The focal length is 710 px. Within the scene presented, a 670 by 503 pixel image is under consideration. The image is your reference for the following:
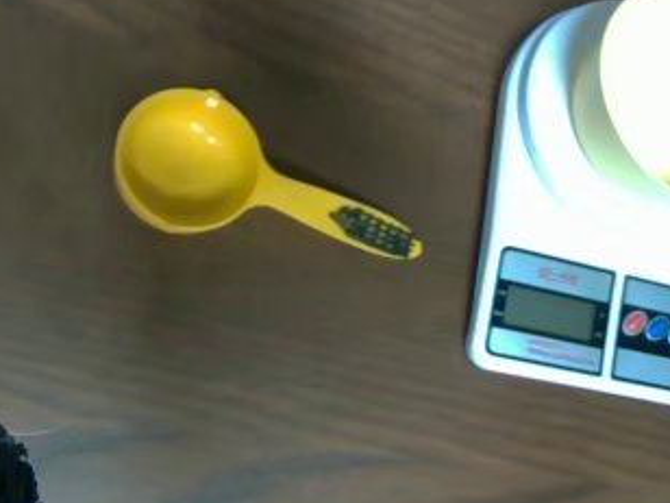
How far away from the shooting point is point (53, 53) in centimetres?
33.9

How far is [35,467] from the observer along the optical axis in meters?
0.30

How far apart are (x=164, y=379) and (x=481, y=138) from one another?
0.686 feet

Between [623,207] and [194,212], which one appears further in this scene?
[623,207]

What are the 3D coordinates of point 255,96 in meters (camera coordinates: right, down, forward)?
(-0.040, -0.079, 0.360)

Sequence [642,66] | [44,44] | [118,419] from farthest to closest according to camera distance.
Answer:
[642,66], [44,44], [118,419]

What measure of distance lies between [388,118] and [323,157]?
1.72 inches

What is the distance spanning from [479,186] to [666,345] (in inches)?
5.17

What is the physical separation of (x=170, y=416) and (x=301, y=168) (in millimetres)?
134

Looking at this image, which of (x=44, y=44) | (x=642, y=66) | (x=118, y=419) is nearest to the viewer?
(x=118, y=419)

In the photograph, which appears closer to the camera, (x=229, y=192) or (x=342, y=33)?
(x=229, y=192)

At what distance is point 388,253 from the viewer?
354 millimetres

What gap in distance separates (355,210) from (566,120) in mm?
122

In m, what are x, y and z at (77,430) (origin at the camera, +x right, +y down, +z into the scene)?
(-0.110, 0.076, 0.311)

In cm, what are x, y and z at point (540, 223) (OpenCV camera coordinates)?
(10.6, -1.5, 36.1)

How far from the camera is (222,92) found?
35.6cm

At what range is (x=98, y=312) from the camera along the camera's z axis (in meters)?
0.32

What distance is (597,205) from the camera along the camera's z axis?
36.4 centimetres

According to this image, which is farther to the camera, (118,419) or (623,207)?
(623,207)

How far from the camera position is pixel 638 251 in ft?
1.22

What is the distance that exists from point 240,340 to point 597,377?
0.18 metres

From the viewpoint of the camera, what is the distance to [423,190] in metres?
0.37

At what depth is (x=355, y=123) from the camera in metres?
0.37
